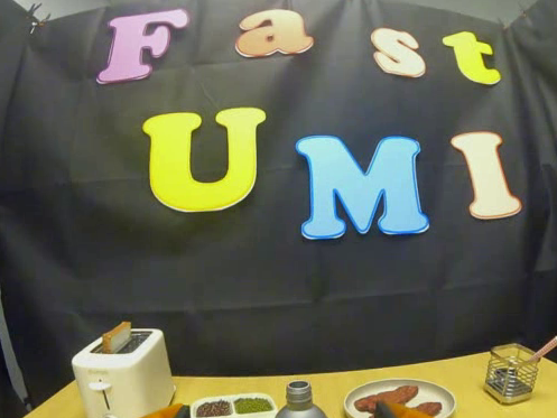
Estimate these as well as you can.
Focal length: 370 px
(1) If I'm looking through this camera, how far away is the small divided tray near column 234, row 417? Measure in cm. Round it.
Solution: 51 centimeters
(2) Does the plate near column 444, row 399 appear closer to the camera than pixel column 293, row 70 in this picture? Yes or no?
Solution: yes
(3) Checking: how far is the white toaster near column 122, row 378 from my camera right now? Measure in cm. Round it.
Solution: 44 centimeters
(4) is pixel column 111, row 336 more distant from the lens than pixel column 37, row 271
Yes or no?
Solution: no
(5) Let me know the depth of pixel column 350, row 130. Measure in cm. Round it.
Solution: 97 centimeters
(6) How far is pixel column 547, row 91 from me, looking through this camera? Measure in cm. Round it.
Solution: 98 centimeters
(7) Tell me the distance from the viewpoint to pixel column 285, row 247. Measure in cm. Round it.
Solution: 89 centimeters
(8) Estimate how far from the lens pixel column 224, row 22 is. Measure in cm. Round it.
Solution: 103 centimeters
